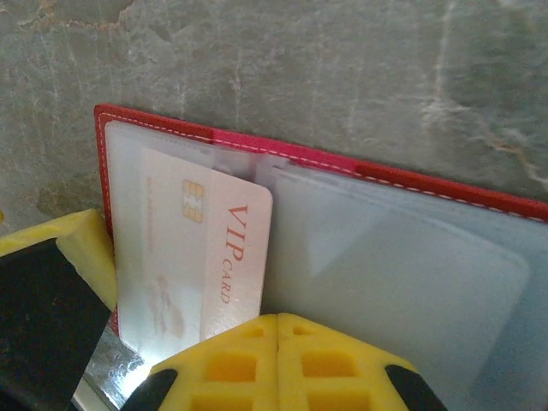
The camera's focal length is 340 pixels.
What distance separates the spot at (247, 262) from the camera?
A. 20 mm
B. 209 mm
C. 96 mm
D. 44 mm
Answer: C. 96 mm
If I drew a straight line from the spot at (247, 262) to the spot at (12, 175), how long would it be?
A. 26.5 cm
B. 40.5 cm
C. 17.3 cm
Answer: C. 17.3 cm
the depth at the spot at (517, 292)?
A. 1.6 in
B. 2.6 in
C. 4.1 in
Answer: B. 2.6 in
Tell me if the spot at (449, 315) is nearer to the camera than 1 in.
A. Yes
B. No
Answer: B. No
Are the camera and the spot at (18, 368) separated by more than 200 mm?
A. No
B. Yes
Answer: A. No
